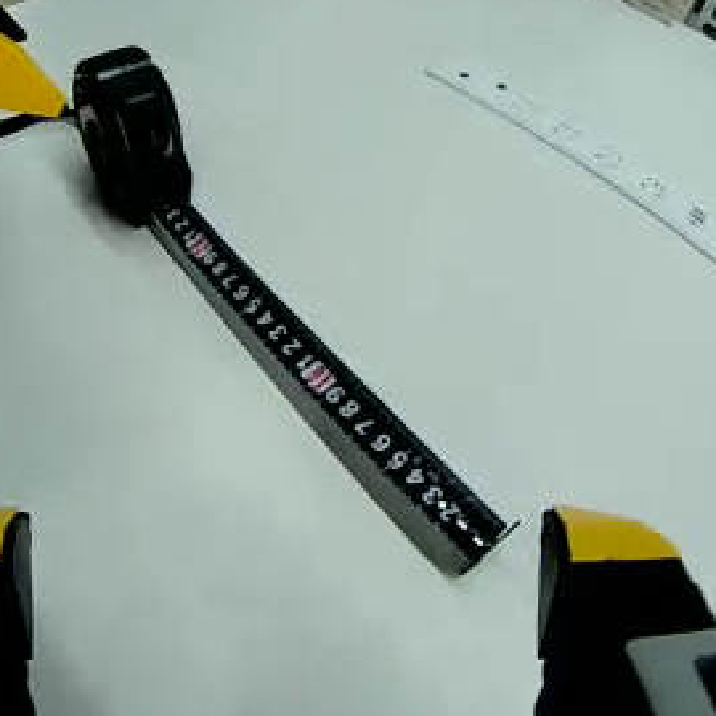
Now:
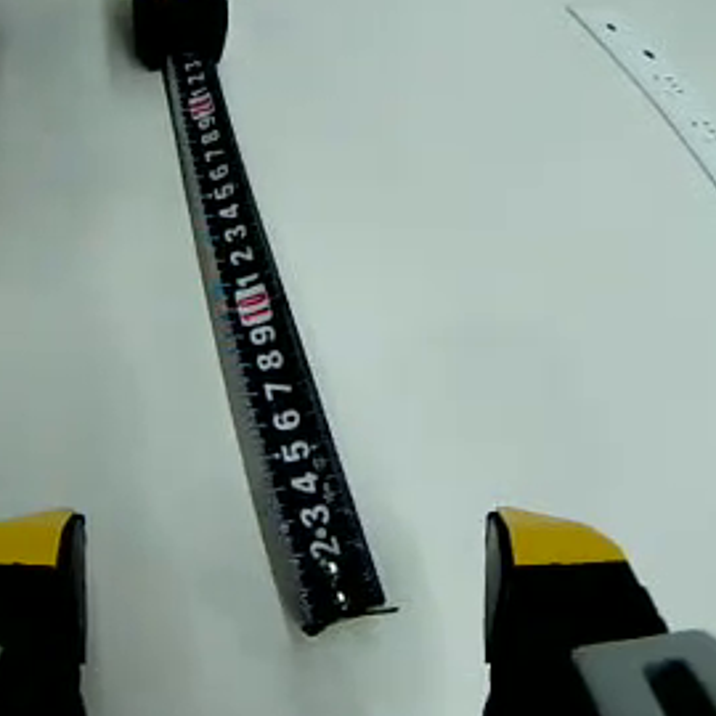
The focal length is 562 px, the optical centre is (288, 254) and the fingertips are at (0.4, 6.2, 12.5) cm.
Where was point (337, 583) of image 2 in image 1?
[469, 531]
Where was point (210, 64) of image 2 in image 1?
[188, 207]
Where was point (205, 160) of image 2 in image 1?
[225, 286]
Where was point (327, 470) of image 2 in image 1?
[425, 462]
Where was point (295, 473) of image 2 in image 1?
[405, 473]
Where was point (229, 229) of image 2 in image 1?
[272, 331]
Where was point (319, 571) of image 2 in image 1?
[455, 528]
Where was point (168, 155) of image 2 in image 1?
[188, 293]
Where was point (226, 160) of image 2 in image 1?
[243, 281]
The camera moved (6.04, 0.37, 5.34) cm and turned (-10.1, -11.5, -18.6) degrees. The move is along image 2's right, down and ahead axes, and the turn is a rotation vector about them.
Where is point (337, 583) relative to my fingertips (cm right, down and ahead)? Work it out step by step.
In image 1: (469, 531)
Lens distortion: noticeable, but triangulation still works here
With the camera's turn undone = (469, 531) rotated by (10.1, 11.5, 18.6) degrees = (497, 492)
Disparity in x = 497 - 337 = 160 px
Pixels from centre = 497 - 288 = 209 px
Depth = (focal length * move right - pixels from centre * move ahead) / disparity = (562 * 6.04 - 209 * 5.34) / 160 = (3394.48 - 1116.06) / 160 = 2278.42 / 160 = 14.2 cm
Right of the camera ~ 1.4 cm
Down from the camera ~ 9.5 cm
From the fingertips = (right, down, depth) - fingertips = (1.4, 9.5, 14.2) - (0.4, 6.2, 12.5) = (1.0, 3.3, 1.7) cm
Between the fingers? no
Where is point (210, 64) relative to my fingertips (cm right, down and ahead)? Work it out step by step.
In image 1: (188, 207)
Lens distortion: small
With the camera's turn undone = (188, 207) rotated by (10.1, 11.5, 18.6) degrees = (336, 95)
Disparity in x = 336 - 210 = 126 px
Pixels from centre = 336 - 288 = 48 px
Depth = (focal length * move right - pixels from centre * move ahead) / disparity = (562 * 6.04 - 48 * 5.34) / 126 = (3394.48 - 256.32) / 126 = 3138.16 / 126 = 24.9 cm
Right of the camera ~ -3.6 cm
Down from the camera ~ -8.8 cm
From the fingertips = (right, down, depth) - fingertips = (-3.6, -8.8, 24.9) - (0.4, 6.2, 12.5) = (-4.0, -15.0, 12.4) cm
Between the fingers? no
